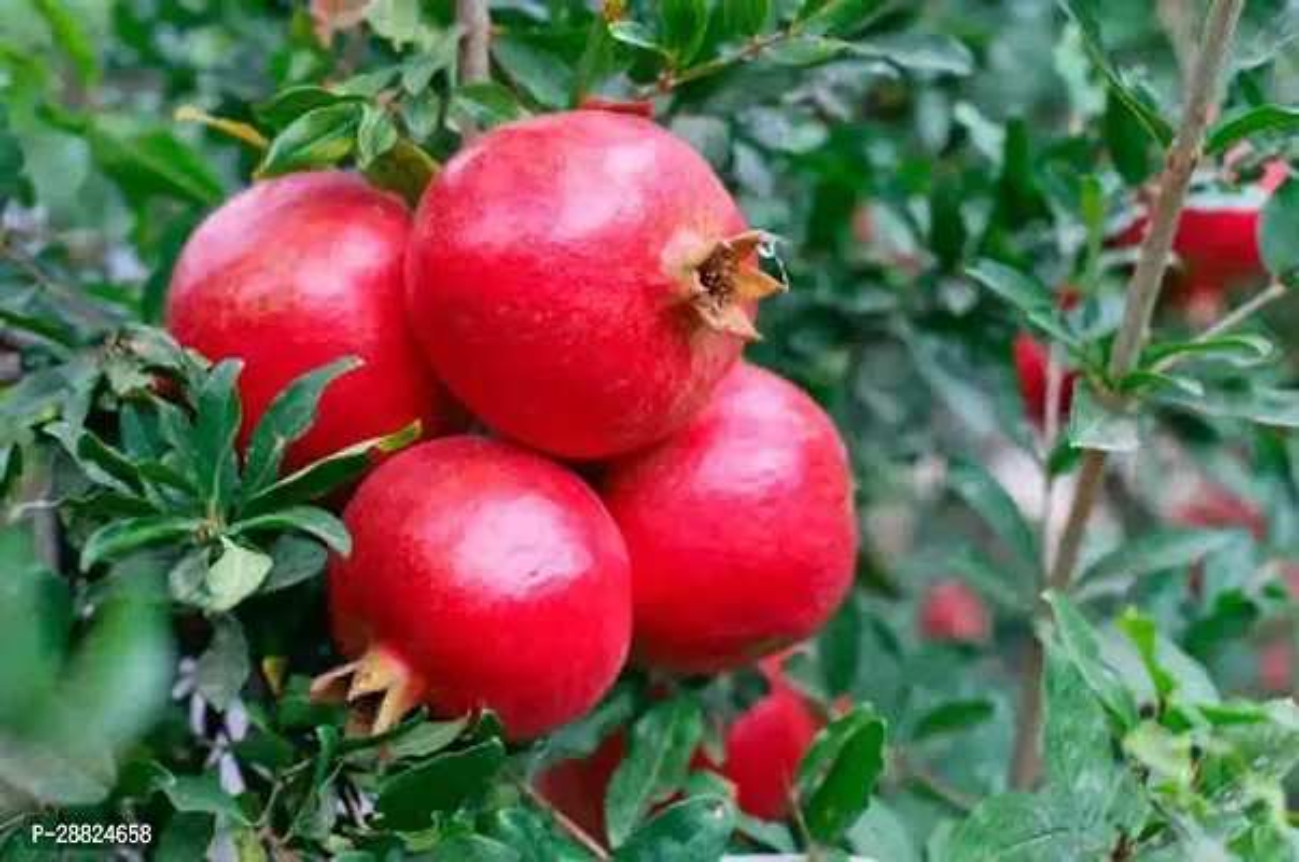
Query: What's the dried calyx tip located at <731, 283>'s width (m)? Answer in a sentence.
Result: Width-wise, the dried calyx tip located at <731, 283> comes in at 0.025 m.
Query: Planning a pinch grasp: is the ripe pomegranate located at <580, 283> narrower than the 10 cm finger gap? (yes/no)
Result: Yes
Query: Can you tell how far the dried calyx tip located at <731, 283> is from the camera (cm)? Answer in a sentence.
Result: From where the picture was taken, the dried calyx tip located at <731, 283> is about 69.9 cm away.
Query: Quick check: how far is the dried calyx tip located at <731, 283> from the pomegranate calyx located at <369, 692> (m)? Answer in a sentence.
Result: The actual distance between the dried calyx tip located at <731, 283> and the pomegranate calyx located at <369, 692> is close to 0.134 m.
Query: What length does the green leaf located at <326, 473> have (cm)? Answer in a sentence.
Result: The overall length of the green leaf located at <326, 473> works out to 4.7 cm.
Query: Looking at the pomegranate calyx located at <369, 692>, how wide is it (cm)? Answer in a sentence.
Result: A gripper closing on the pomegranate calyx located at <369, 692> needs an opening of about 2.7 cm.
